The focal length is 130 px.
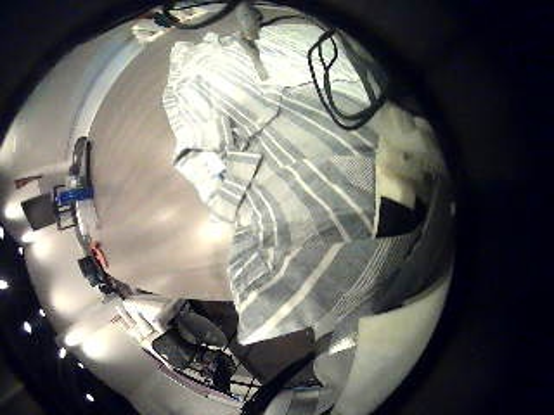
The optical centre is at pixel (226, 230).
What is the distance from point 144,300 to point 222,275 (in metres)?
2.161

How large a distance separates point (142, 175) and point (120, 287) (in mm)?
4557

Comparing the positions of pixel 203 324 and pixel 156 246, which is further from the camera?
pixel 203 324

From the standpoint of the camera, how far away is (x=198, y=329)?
3.380 feet

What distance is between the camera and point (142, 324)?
154.2 centimetres

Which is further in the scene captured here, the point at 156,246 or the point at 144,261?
the point at 144,261

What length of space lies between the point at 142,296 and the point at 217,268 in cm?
242.5

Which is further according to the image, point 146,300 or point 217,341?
point 146,300

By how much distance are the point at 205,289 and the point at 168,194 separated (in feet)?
0.796

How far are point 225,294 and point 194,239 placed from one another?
147 mm

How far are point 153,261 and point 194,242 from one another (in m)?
0.198

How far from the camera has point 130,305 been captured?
1703 mm

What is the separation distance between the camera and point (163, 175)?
258mm

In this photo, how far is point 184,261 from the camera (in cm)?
30.4

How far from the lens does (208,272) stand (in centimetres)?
28.1

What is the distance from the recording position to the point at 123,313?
2.048m

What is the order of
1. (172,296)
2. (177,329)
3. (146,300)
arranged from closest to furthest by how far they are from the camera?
(172,296), (177,329), (146,300)

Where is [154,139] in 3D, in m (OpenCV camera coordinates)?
(-0.167, -0.217, 0.242)

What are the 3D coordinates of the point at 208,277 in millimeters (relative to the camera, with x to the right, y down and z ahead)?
(-39, 109, 286)

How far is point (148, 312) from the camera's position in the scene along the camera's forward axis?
4.580 feet

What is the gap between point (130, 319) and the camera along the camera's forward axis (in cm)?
204.4

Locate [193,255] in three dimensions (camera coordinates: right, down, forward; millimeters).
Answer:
(-74, 57, 285)

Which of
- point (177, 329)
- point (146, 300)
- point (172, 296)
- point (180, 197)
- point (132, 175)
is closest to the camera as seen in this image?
point (180, 197)
